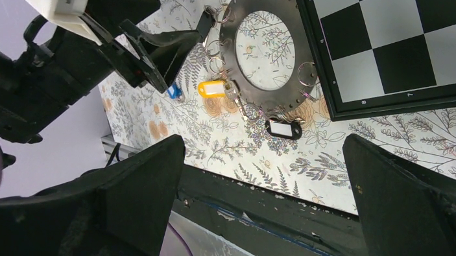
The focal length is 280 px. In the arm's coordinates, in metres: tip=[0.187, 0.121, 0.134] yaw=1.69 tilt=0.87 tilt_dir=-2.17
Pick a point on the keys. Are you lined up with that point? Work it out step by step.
Keys: at (283, 129)
Spot straight below the gripper: (355, 91)
Offset right in the picture ≈ -0.086 m
Offset up in the picture ≈ -0.066 m
Picture right, in the arm's axes = (cos(yaw), sin(yaw)) = (cos(1.69), sin(1.69)) = (-0.119, 0.993)
Picture up, in the arm's axes = (-sin(yaw), cos(yaw)) = (-0.993, -0.119)
Move = offset right · picture right + offset up · picture up = -0.086 · (-0.119, 0.993) + (-0.066) · (-0.993, -0.119) = (0.076, -0.078) m
Goal = tip + move = (0.187, 0.121) + (0.076, -0.078) = (0.263, 0.043) m
Length of the move = √(0.076² + (-0.078)²) = 0.109 m
Lined up (within 0.02 m)? 0.109 ≥ 0.02, so no
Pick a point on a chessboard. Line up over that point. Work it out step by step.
Chessboard: at (442, 23)
Spot straight below the gripper: (355, 91)
Offset right in the picture ≈ 0.052 m
Offset up in the picture ≈ 0.055 m
Picture right, in the arm's axes = (cos(yaw), sin(yaw)) = (cos(1.69), sin(1.69)) = (-0.119, 0.993)
Picture up, in the arm's axes = (-sin(yaw), cos(yaw)) = (-0.993, -0.119)
Move = offset right · picture right + offset up · picture up = 0.052 · (-0.119, 0.993) + 0.055 · (-0.993, -0.119) = (-0.061, 0.045) m
Goal = tip + move = (0.187, 0.121) + (-0.061, 0.045) = (0.126, 0.166) m
Length of the move = √((-0.061)² + 0.045²) = 0.076 m
Lined up before moving (within 0.02 m)? 0.076 ≥ 0.02, so no
